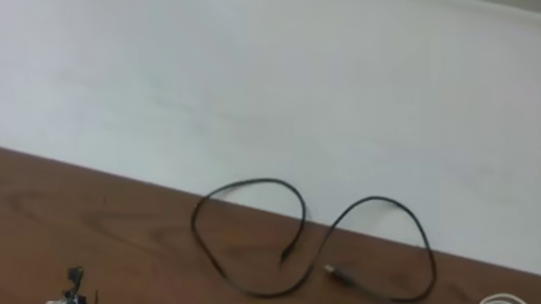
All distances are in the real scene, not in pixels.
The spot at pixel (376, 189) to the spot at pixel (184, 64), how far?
about 313 mm
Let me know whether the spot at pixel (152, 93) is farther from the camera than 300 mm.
yes
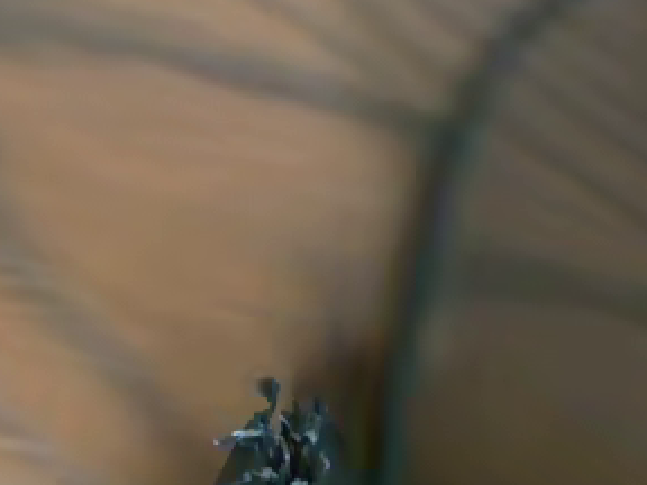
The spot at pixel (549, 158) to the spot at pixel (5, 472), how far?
about 107 mm
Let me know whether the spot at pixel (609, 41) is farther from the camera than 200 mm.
no
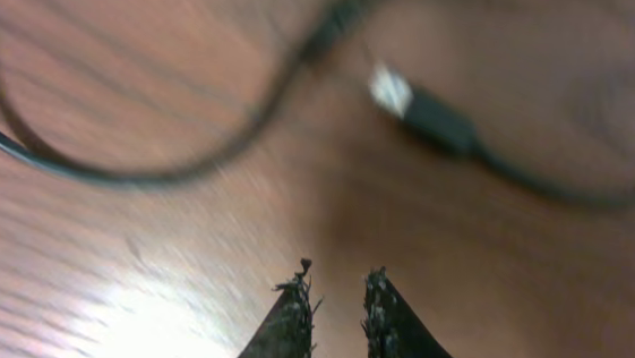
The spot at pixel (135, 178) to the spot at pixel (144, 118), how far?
about 21 mm
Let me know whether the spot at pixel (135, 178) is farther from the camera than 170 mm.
no
